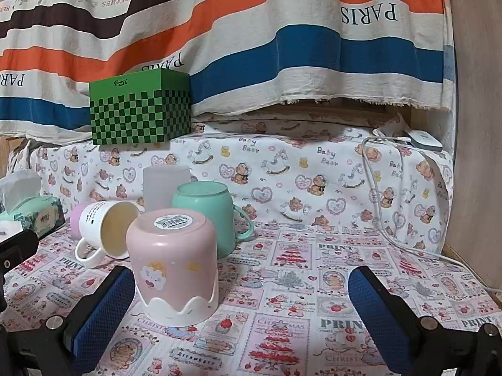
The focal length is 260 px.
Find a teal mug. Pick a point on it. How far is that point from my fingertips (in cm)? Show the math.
Where the fingertips would meet: at (244, 264), depth ≈ 12.9 cm
Teal mug: at (211, 199), depth ≈ 31.9 cm
Ahead = object depth − fingertip depth = 31.9 − 12.9 = 19.0 cm
Right of the fingertips ≈ -4.0 cm
Down from the fingertips ≈ -2.9 cm
Total distance = √(ahead² + right² + down²) = √(19.0² + (-4.0)² + (-2.9)²) = 19.6 cm
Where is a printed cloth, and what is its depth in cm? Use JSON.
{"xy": [285, 370], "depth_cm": 16.4}
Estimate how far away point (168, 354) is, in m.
0.176
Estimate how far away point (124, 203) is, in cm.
31.9
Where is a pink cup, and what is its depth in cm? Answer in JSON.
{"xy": [171, 244], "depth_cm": 19.2}
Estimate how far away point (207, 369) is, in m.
0.164
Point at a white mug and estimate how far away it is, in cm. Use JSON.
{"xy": [104, 223], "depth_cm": 29.1}
